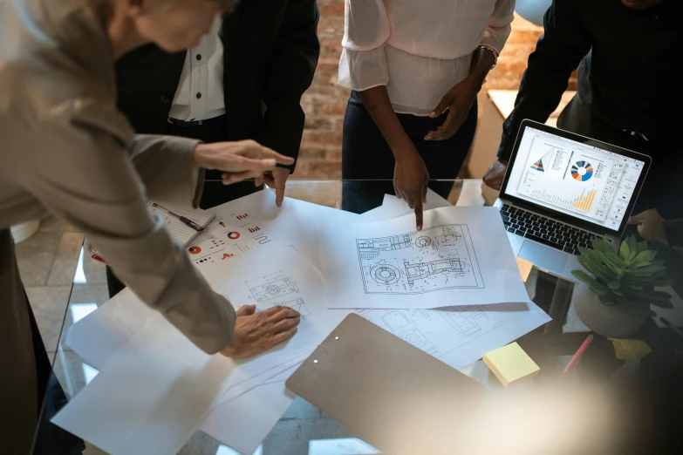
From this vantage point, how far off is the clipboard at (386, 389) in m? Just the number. 1.3
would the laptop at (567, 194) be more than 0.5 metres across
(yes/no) No.
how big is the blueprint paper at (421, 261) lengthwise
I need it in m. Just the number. 0.4
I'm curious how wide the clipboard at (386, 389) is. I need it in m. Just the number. 0.2
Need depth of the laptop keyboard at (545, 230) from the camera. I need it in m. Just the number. 1.7
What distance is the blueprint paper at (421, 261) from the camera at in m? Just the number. 1.6
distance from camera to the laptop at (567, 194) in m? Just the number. 1.7
